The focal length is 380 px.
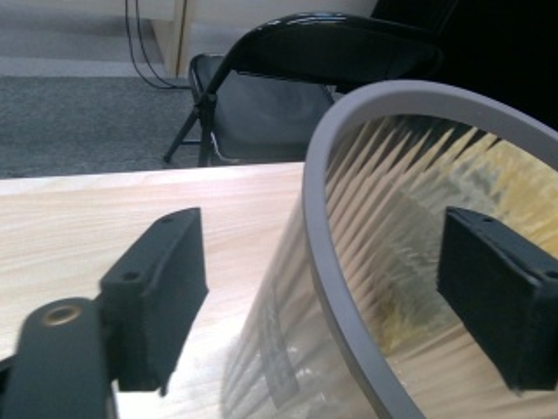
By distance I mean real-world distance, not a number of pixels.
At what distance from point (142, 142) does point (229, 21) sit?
580 mm

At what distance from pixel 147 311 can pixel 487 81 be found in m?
1.431

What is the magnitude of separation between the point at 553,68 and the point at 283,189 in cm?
103.5

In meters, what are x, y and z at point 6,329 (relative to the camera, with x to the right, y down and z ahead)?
(-0.213, 0.093, 0.297)

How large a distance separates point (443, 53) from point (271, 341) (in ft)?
2.485

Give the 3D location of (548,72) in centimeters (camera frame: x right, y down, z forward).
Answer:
(77.5, -39.4, 106.4)

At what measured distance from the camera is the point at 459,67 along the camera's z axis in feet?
4.307

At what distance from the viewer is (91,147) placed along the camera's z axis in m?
1.220

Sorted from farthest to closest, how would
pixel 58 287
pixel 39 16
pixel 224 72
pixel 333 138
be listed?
pixel 39 16 > pixel 224 72 > pixel 58 287 > pixel 333 138

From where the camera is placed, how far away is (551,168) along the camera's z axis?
21.3 cm

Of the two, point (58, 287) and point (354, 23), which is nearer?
point (58, 287)

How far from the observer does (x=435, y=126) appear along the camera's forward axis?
0.681 feet

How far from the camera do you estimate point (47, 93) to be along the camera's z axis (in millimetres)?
1296

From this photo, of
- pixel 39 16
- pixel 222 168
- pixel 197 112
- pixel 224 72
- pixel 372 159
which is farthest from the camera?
pixel 39 16

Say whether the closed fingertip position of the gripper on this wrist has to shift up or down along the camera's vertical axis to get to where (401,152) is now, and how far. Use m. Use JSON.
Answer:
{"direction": "up", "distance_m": 0.039}

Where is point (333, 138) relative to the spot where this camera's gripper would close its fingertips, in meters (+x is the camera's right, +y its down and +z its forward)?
(0.010, -0.036, 0.038)

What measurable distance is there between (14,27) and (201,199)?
150.7 cm

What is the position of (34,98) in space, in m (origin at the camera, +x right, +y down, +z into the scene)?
(-0.813, -0.368, 1.264)

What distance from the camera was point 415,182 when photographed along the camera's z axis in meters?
0.220

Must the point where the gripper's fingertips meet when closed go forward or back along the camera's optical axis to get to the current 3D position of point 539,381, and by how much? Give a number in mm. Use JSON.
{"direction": "back", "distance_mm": 42}

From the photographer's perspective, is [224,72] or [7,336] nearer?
[7,336]

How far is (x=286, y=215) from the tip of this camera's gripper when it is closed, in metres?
0.338

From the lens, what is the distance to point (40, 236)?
13.69 inches

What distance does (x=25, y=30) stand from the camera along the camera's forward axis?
1439 mm

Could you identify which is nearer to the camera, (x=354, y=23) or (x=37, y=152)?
(x=354, y=23)

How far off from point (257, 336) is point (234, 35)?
1.544 meters

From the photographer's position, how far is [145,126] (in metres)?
1.341
